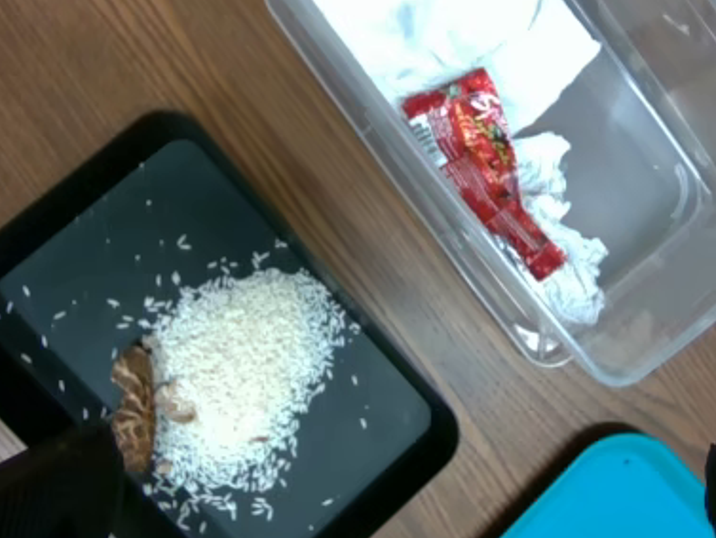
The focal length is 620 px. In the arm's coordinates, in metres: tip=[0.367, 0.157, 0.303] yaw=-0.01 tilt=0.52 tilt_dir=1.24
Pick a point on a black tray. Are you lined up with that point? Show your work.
Black tray: at (156, 191)
Spot straight below the gripper: (330, 308)
Error right in the picture ≈ -0.109 m
Error up in the picture ≈ 0.073 m
Picture right, in the arm's axes = (cos(yaw), sin(yaw)) = (cos(-0.01), sin(-0.01)) = (1.000, -0.010)
Picture up, in the arm's axes = (-sin(yaw), cos(yaw)) = (0.010, 1.000)
Move = error right × picture right + error up × picture up = -0.109 × (1.000, -0.010) + 0.073 × (0.010, 1.000) = (-0.108, 0.074) m
Target = tip + move = (0.367, 0.157) + (-0.108, 0.074) = (0.259, 0.231) m
Distance to move = √((-0.108)² + 0.074²) = 0.131 m
Lined up (within 0.02 m)? 0.131 ≥ 0.02, so no
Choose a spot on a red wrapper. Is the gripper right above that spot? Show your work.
Red wrapper: at (456, 115)
Spot straight below the gripper: (330, 308)
Error right in the picture ≈ 0.073 m
Error up in the picture ≈ 0.121 m
Picture right, in the arm's axes = (cos(yaw), sin(yaw)) = (cos(-0.01), sin(-0.01)) = (1.000, -0.010)
Picture up, in the arm's axes = (-sin(yaw), cos(yaw)) = (0.010, 1.000)
Move = error right × picture right + error up × picture up = 0.073 × (1.000, -0.010) + 0.121 × (0.010, 1.000) = (0.074, 0.120) m
Target = tip + move = (0.367, 0.157) + (0.074, 0.120) = (0.441, 0.277) m
Distance to move = √(0.074² + 0.120²) = 0.141 m
Lined up (within 0.02 m)? 0.141 ≥ 0.02, so no
